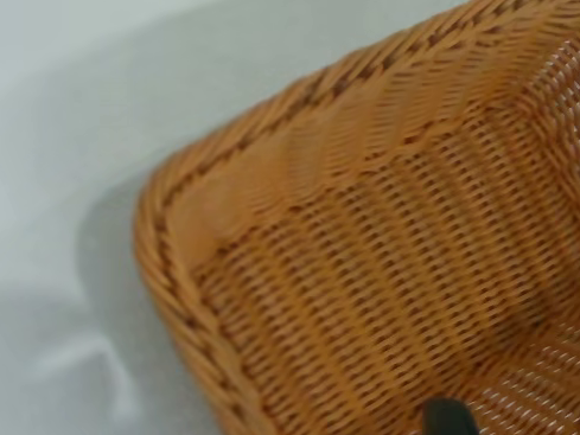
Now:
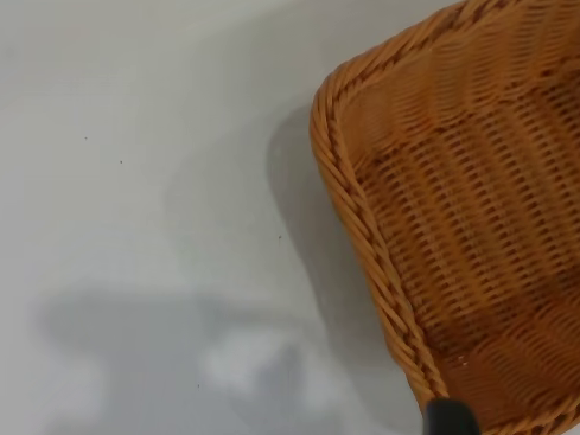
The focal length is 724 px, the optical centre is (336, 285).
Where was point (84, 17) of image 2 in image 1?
out of view
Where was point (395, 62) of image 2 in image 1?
[242, 148]
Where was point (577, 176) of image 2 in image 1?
[447, 254]
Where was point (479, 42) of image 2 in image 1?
[340, 115]
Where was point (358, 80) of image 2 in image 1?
[196, 174]
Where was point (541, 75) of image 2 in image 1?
[403, 143]
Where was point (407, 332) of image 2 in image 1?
out of view
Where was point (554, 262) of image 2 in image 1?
[431, 354]
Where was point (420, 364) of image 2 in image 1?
out of view
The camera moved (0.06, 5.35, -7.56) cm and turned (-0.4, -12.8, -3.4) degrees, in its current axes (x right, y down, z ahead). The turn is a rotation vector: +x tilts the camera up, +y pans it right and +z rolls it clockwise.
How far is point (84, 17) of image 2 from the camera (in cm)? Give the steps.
Same point in image 1: out of view, so can't triangulate
Depth by eye: about 40.5 cm
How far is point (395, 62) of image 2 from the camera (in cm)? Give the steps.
Same point in image 1: (242, 148)
Lens distortion: small
With the camera's turn undone = (242, 148) rotated by (0.4, 12.8, 3.4) degrees = (413, 143)
Shift in y = 143 - 62 = 81 px
Pixels from centre = 143 - 285 = -142 px
Depth = (focal length * move down - pixels from centre * move ahead) / shift = (724 * 5.35 - (-142) * (-7.56)) / 81 = (3873.4 - 1073.52) / 81 = 2799.88 / 81 = 34.6 cm
